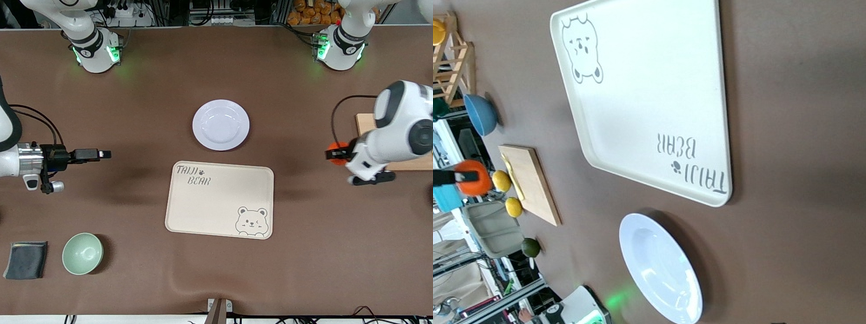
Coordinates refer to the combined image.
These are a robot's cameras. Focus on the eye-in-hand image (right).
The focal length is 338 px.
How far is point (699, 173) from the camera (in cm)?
45.1
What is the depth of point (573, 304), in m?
1.022
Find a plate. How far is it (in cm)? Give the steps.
Position in the image: (662, 268)
Opposite edges: (625, 217), (696, 322)
Size in pixels = √((696 − 625)² + (322 − 217)²) = 127 px
Real size ≈ 21.6 cm
Depth = focal length × real size ÷ size in pixels = 338 × 21.6 ÷ 127 = 57.5 cm
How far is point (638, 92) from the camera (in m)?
0.477
